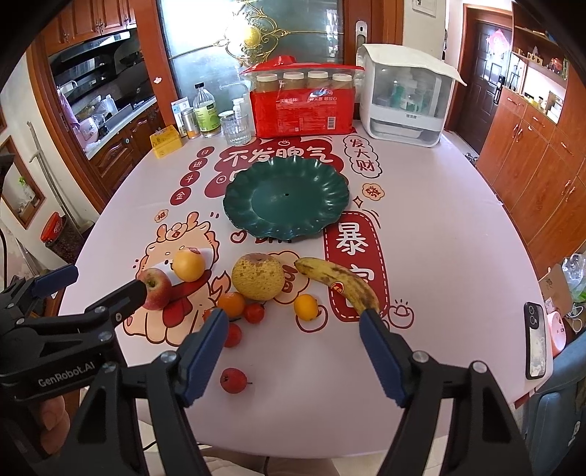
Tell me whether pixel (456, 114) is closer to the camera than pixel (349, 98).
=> no
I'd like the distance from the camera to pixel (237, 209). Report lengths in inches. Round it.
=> roughly 16 in
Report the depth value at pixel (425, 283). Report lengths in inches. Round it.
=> roughly 12 in
